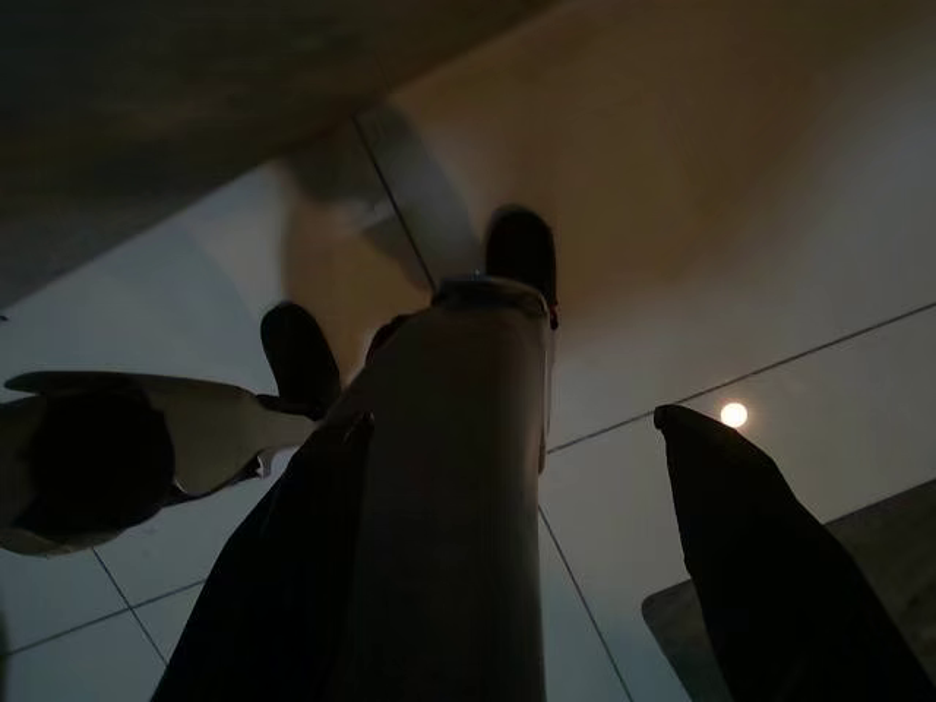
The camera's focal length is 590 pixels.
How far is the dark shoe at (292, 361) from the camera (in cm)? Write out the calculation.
Real size ≈ 6.8 cm
Edges: (268, 361), (335, 361)
Size in pixels = 335 − 268 = 67 px
Distance from the camera = focal length × real size / size in pixels = 590 × 6.8 / 67 = 59.9 cm
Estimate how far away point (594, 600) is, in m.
0.67
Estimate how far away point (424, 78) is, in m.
0.55
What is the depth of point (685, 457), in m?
0.10
